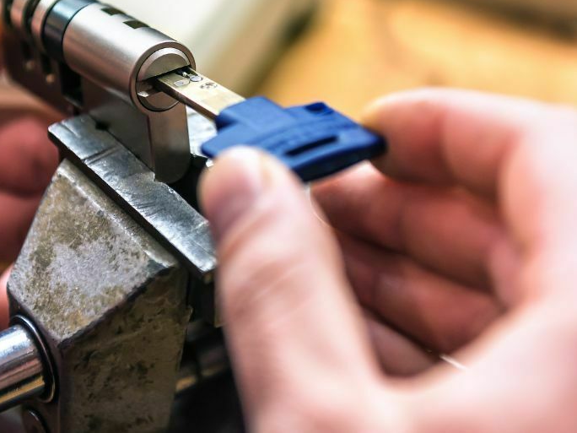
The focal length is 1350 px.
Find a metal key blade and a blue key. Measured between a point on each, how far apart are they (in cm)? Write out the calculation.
Metal key blade: at (196, 91), depth ≈ 25.7 cm
Blue key: at (274, 127), depth ≈ 24.0 cm
Difference in the image plane ≈ 1.6 cm
Depth difference = 25.7 - 24.0 = 1.7 cm
Straight-line distance = √(difference in the image plane² + depth difference²) = √(1.6² + 1.7²) = 2.3 cm
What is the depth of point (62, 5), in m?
0.287
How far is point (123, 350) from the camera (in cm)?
26.1
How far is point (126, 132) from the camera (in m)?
0.278
